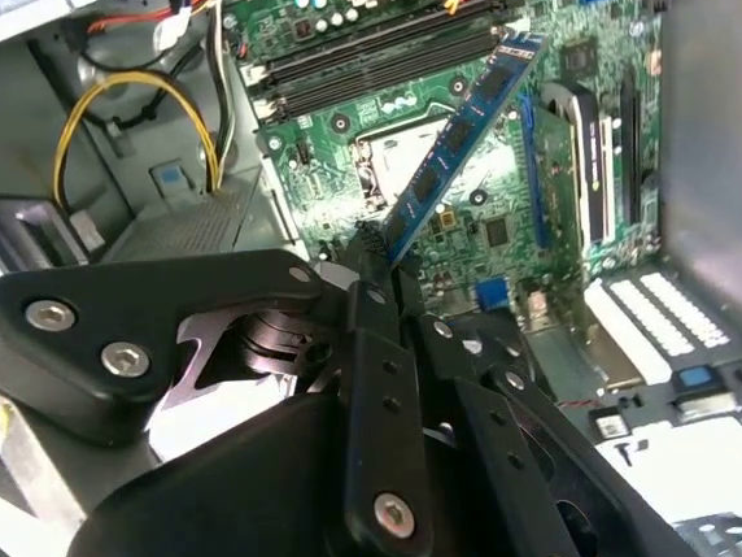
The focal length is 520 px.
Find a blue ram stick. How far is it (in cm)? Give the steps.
Pixel: (518, 49)
Edge pixels: (387, 244), (530, 34)
Apparent size = √((530 - 387)² + (244 - 34)²) = 254 px
Actual size ≈ 7.1 cm
Depth = focal length · actual size / apparent size = 520 · 7.1 / 254 = 14.5 cm
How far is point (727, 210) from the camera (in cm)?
29.1
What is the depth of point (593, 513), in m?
0.093
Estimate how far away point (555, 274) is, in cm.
34.8
